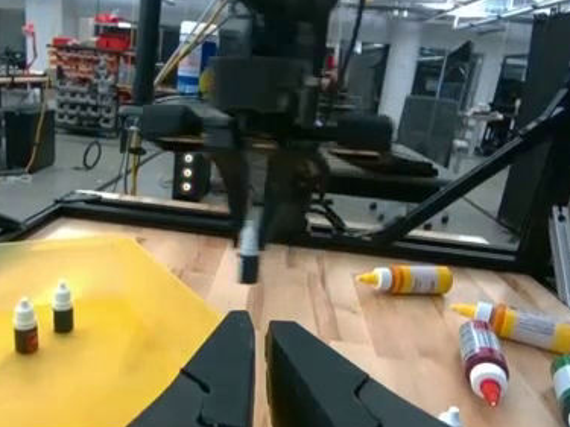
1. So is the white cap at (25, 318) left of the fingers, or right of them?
Left, that's it.
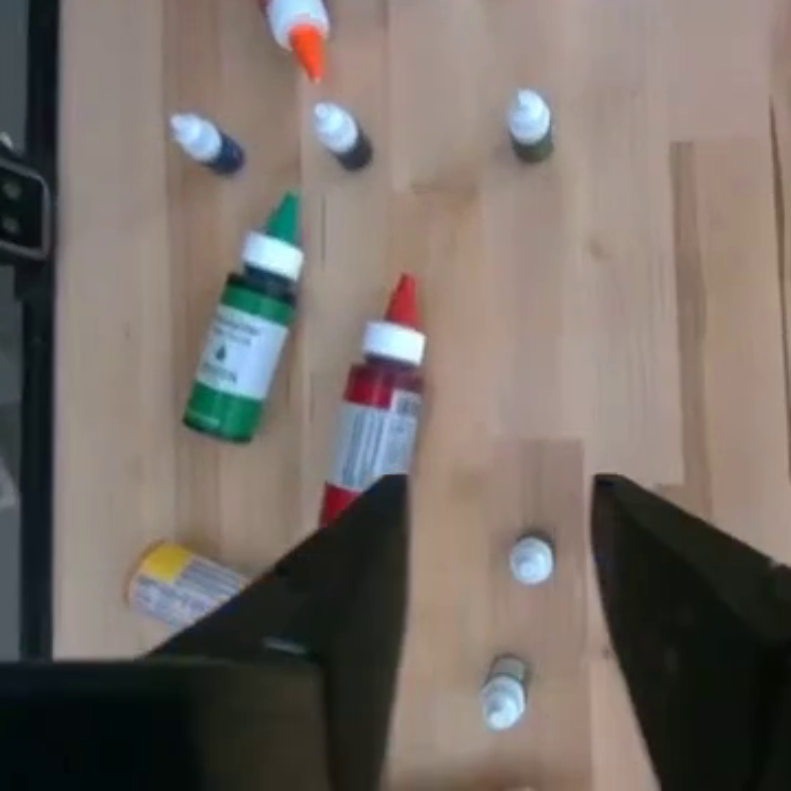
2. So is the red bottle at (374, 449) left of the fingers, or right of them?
Left, that's it.
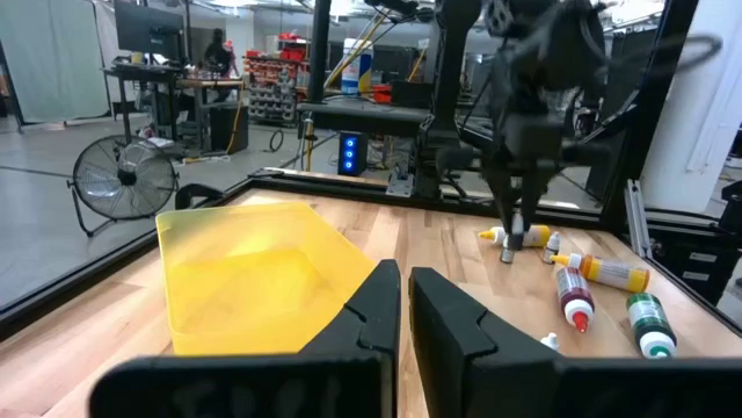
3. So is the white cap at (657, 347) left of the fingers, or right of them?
Right, that's it.
